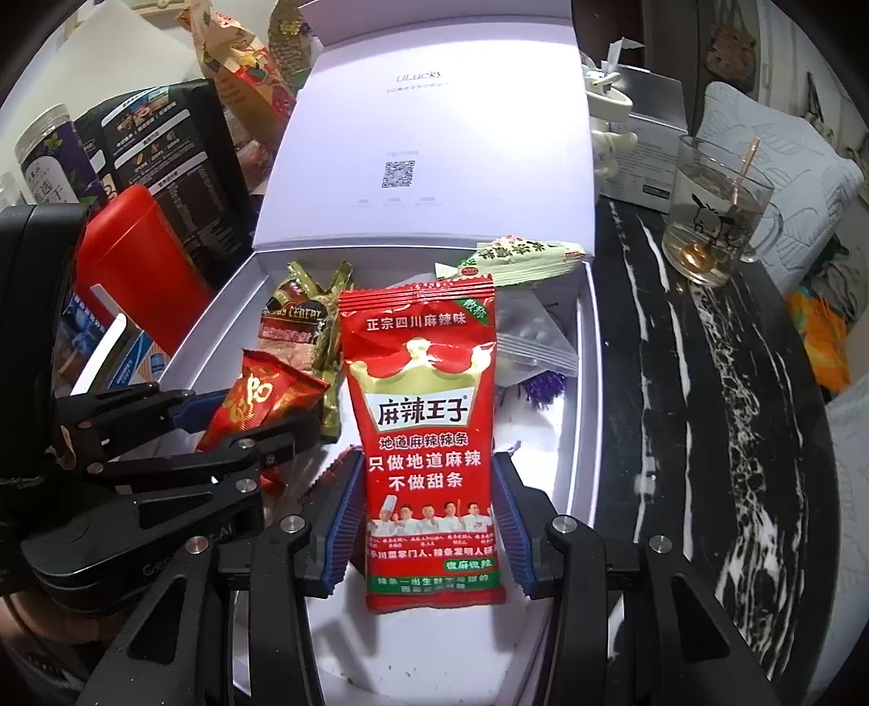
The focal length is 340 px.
Range to the long red spicy-strip packet at (417, 344)?
~12.1 cm
Quick check: width of the long red spicy-strip packet at (417, 344)?
~4.5 cm
